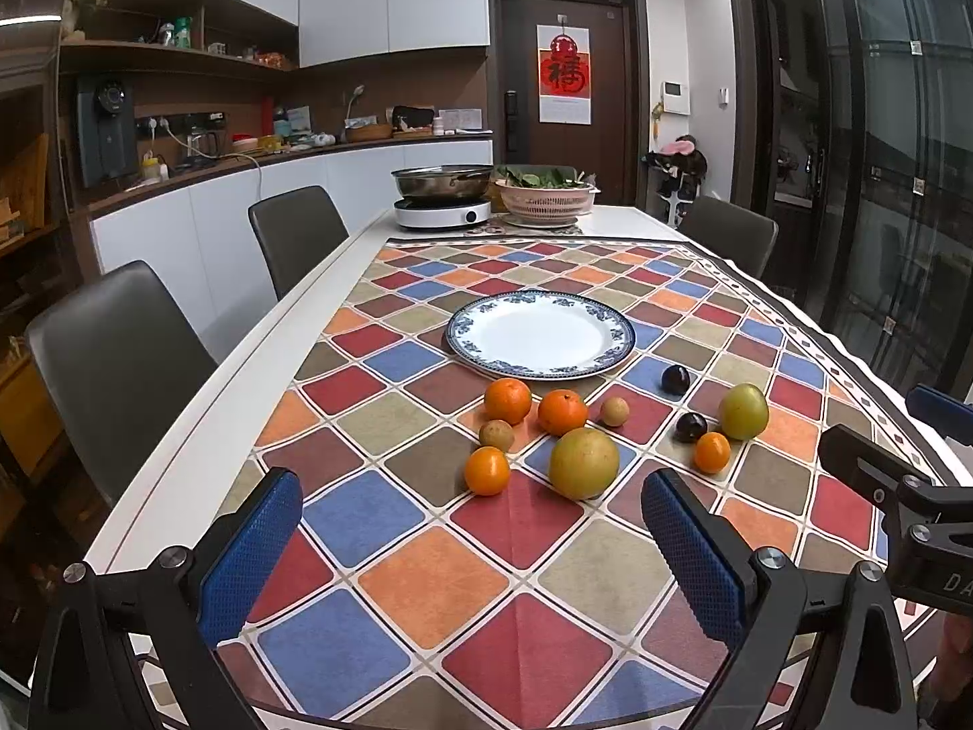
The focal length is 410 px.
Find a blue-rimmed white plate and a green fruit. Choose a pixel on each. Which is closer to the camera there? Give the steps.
Blue-rimmed white plate: at (527, 335), depth ≈ 48.1 cm
Green fruit: at (743, 411), depth ≈ 28.8 cm
Compare the depths: 28.8 < 48.1
Closer: green fruit
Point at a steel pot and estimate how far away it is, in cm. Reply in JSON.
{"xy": [451, 181], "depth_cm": 90.0}
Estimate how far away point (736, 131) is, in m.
1.551
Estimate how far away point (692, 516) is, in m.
0.080
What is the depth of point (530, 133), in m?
2.289
